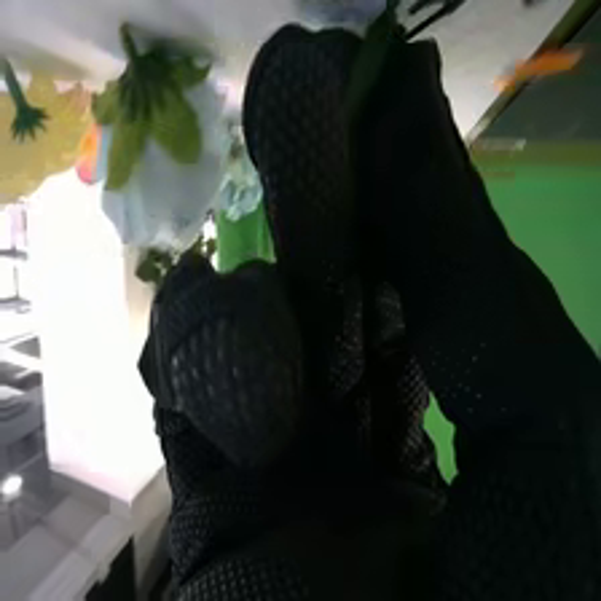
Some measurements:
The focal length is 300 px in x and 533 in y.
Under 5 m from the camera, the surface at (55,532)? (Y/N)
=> Y
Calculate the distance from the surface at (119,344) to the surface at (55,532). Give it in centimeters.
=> approx 116.0 cm
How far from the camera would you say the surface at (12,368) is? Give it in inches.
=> Roughly 147.3 in from the viewpoint.
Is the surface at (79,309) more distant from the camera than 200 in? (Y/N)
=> N
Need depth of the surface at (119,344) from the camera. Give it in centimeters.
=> Approximately 267.5 cm.
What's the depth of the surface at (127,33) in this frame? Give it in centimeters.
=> Maybe 9.1 cm.
